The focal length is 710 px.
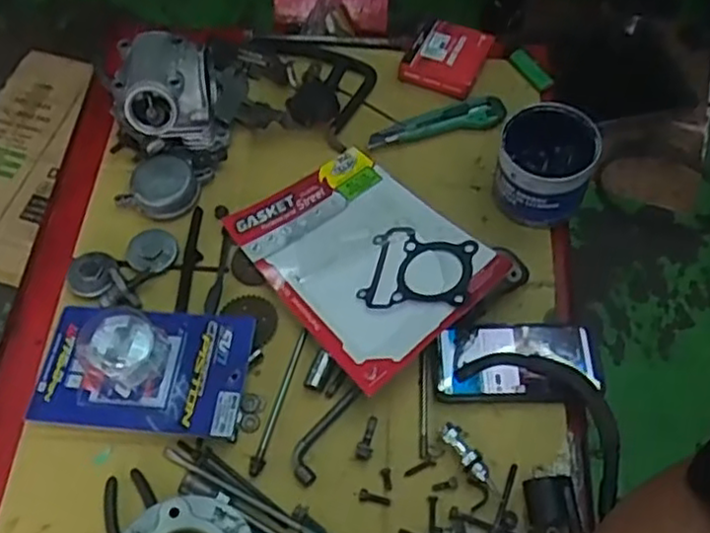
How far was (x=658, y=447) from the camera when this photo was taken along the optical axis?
1.324 metres

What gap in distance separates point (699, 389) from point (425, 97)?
0.904 metres

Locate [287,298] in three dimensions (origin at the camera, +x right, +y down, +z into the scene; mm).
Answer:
(-70, 33, 736)

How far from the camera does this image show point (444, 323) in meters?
0.688

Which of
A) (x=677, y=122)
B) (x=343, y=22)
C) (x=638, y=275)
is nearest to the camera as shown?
(x=343, y=22)

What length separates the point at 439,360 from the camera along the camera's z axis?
707 millimetres

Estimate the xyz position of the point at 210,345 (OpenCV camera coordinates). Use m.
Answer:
(-0.144, 0.079, 0.711)

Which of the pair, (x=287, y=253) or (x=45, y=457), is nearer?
(x=45, y=457)

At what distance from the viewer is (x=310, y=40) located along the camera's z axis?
36.56 inches

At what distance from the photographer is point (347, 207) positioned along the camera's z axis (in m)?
0.799

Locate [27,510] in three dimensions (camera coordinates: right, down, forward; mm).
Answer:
(-298, 222, 647)

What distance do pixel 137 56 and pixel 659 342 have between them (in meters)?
1.165

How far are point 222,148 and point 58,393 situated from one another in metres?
0.320

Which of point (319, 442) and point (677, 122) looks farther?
point (677, 122)

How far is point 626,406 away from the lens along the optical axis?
1389 millimetres

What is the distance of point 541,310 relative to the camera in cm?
74.1

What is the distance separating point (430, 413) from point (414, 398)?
0.021 meters

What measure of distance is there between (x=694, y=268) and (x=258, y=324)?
1185mm

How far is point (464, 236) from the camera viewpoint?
0.725 m

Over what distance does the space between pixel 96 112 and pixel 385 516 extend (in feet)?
1.826

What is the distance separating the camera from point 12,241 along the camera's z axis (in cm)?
158.6

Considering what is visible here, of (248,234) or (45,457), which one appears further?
(248,234)

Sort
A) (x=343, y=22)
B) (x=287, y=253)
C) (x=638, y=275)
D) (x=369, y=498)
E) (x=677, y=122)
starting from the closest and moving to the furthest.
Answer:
1. (x=369, y=498)
2. (x=287, y=253)
3. (x=343, y=22)
4. (x=638, y=275)
5. (x=677, y=122)
